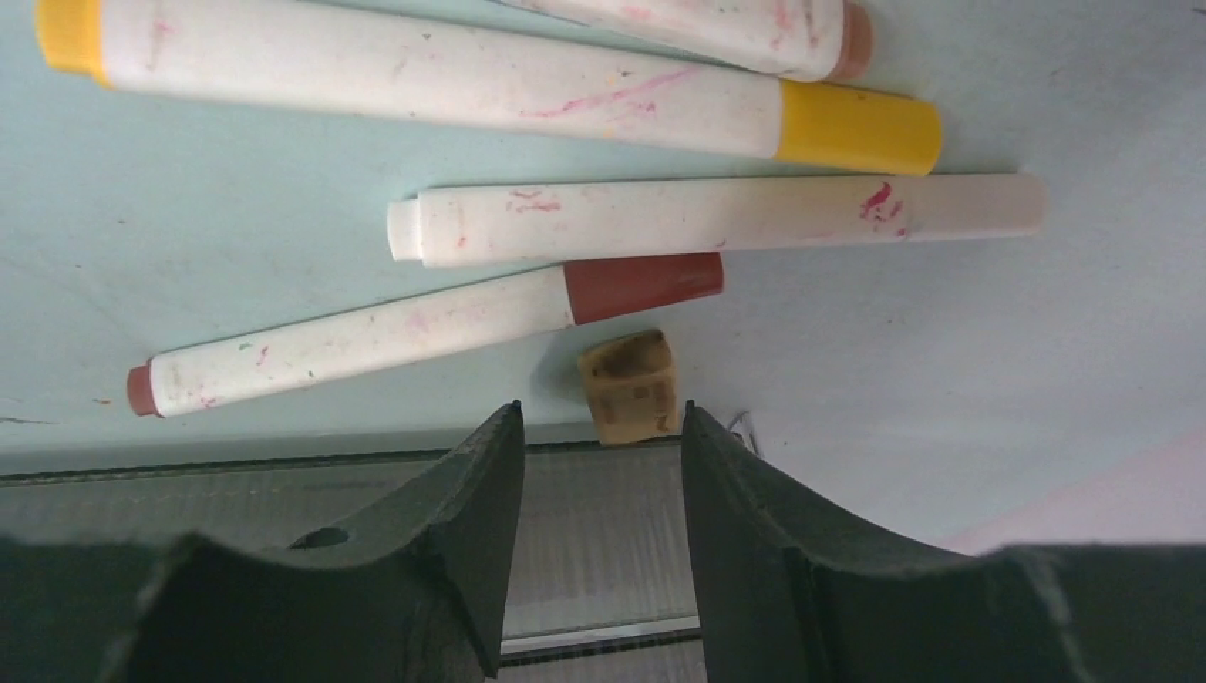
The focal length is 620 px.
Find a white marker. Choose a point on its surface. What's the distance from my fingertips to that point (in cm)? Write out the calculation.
Where the fingertips would meet: at (601, 411), depth: about 14.9 cm
White marker: at (467, 226), depth: about 10.1 cm
Forward = object depth - fingertip depth = 10.1 - 14.9 = -4.8 cm
Right of the fingertips: about -2.2 cm
Down from the fingertips: about -3.6 cm
Straight-line distance = sqrt(forward^2 + right^2 + down^2) = sqrt((-4.8)^2 + (-2.2)^2 + (-3.6)^2) = 6.4 cm
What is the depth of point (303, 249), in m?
0.110
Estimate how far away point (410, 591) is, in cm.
5.8
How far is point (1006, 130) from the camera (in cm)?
11.1
